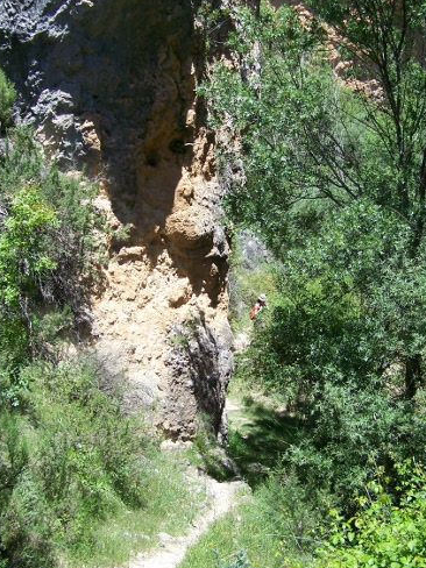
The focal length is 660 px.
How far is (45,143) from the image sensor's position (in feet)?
26.5

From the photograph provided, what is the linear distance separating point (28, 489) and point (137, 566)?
137 centimetres

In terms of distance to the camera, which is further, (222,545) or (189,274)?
(189,274)

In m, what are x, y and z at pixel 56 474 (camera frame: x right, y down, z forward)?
(-1.35, 1.63, 5.82)

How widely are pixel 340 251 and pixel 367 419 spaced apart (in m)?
1.99

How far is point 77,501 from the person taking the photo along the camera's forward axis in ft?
19.5

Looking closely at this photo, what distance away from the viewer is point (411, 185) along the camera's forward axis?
936cm

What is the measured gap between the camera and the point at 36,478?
5613 mm

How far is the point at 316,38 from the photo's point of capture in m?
9.68

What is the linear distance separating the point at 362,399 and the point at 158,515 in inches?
99.3

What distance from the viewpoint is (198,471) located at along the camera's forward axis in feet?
27.4

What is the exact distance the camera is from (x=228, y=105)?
30.0ft

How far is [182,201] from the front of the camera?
9206 mm

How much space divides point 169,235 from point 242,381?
389 cm

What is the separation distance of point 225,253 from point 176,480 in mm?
3722

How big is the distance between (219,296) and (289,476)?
313cm

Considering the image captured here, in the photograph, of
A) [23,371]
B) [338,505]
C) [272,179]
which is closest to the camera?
[23,371]

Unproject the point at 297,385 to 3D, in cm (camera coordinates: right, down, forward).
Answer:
(111, 134, 882)

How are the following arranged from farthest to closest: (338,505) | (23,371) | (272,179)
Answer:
(272,179)
(338,505)
(23,371)

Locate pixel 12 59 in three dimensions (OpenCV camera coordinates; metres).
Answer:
(-2.54, -2.83, 8.25)

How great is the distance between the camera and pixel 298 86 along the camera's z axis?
31.0 feet

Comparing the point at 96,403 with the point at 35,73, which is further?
the point at 35,73

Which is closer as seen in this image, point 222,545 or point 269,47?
point 222,545
